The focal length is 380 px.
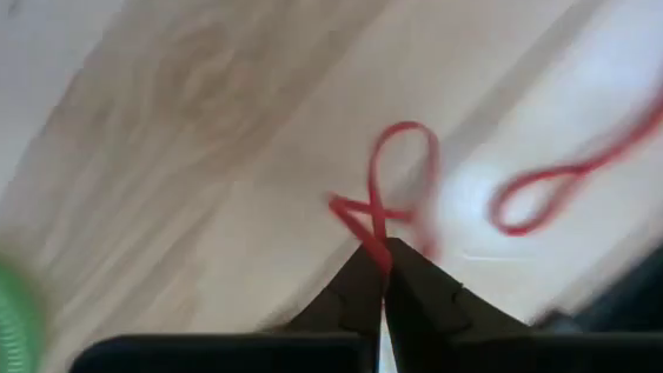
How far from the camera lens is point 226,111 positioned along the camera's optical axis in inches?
4.03

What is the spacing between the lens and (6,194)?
10.0 cm

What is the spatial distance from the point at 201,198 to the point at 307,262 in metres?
0.044

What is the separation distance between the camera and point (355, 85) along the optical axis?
10.7cm

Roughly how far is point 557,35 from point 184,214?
0.412ft

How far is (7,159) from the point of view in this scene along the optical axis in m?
0.096

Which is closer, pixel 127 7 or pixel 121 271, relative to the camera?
pixel 127 7

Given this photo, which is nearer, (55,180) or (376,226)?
(55,180)

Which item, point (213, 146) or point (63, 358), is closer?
point (213, 146)

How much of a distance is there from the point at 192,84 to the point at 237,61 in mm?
13

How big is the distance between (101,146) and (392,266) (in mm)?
79

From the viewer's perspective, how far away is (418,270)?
0.271 feet

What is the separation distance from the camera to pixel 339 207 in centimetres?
12.6

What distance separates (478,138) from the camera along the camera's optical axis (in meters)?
0.126

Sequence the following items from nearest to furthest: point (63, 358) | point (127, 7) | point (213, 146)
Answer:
1. point (127, 7)
2. point (213, 146)
3. point (63, 358)

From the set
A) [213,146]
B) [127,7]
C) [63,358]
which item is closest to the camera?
[127,7]

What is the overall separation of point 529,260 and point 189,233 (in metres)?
0.140

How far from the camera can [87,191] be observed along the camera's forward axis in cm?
10.5

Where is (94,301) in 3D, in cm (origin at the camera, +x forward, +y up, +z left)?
(12.2, -3.6, 7.4)

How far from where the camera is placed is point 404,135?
0.119 meters

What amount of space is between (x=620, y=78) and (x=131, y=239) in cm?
16.8

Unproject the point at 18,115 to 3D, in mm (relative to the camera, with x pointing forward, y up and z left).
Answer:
(92, 17, 73)

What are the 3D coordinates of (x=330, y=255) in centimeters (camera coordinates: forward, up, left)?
(13.6, -2.5, 0.0)
